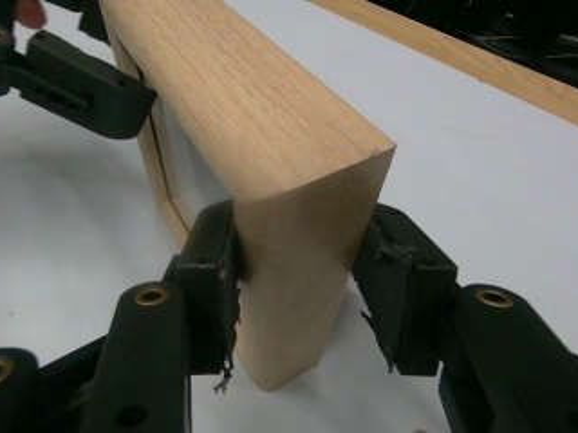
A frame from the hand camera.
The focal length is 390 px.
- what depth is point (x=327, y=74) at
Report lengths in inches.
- It's roughly 12.7 in from the lens.
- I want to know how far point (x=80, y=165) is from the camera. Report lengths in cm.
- Somewhere near 23.5 cm.
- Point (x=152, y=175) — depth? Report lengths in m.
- The camera is 0.188 m from point (x=152, y=175).
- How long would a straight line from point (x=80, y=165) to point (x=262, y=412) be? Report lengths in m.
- Just about 0.182 m.
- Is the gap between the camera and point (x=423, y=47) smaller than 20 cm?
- No
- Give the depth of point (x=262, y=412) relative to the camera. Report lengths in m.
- Depth: 0.155 m.
